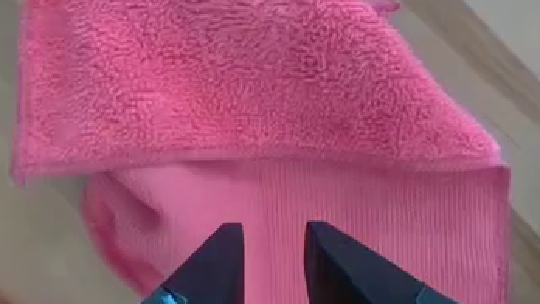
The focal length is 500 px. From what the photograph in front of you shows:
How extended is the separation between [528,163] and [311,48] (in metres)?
0.118

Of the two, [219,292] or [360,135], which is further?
[360,135]

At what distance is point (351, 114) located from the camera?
0.630 feet

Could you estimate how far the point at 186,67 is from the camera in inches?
7.19

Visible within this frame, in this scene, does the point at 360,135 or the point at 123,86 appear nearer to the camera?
the point at 123,86

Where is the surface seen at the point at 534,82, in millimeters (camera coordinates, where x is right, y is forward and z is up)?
(114, 225, 30)

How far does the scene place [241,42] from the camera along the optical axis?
7.17 inches

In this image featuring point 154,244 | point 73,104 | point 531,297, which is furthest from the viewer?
point 531,297

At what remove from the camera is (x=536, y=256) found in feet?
0.767

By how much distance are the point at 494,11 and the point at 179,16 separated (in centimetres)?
13.3

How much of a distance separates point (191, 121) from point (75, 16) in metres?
0.054

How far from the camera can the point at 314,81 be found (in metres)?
0.189

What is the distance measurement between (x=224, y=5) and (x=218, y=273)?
12.2cm

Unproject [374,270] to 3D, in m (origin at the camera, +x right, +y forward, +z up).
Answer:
(0.017, 0.081, -0.019)

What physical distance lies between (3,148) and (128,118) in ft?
0.262

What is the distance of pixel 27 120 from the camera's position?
0.171 metres

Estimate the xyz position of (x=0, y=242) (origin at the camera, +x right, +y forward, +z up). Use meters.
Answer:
(-0.121, 0.217, -0.041)

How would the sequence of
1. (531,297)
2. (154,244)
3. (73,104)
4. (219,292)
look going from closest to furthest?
(219,292)
(73,104)
(154,244)
(531,297)

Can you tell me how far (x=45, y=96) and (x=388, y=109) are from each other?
0.124 meters

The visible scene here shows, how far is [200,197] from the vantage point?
0.188 metres

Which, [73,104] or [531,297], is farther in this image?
[531,297]

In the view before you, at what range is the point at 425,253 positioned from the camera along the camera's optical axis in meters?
0.215

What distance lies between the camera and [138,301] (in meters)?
0.220
